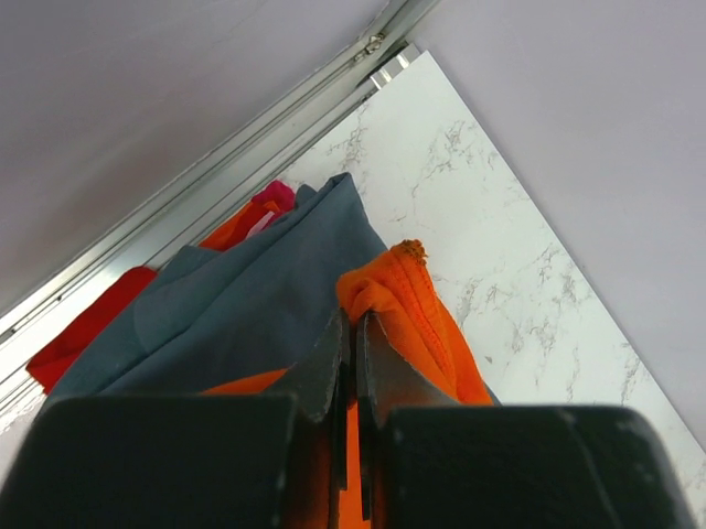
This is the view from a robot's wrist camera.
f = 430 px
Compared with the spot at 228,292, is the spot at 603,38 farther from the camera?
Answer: Yes
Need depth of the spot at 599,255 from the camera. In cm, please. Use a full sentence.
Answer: Measured from the camera, the spot at 599,255 is 49.6 centimetres away.
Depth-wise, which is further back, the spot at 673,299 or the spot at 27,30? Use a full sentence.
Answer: Looking at the spot at 673,299 and the spot at 27,30, the one further back is the spot at 673,299.
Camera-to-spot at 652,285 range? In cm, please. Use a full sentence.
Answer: From the lens, the spot at 652,285 is about 47.3 centimetres away.
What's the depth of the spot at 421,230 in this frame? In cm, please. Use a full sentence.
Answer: From where the picture was taken, the spot at 421,230 is about 44.0 centimetres away.
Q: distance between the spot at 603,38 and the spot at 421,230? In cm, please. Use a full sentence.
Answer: Taking depth into account, the spot at 603,38 and the spot at 421,230 are 21.8 centimetres apart.
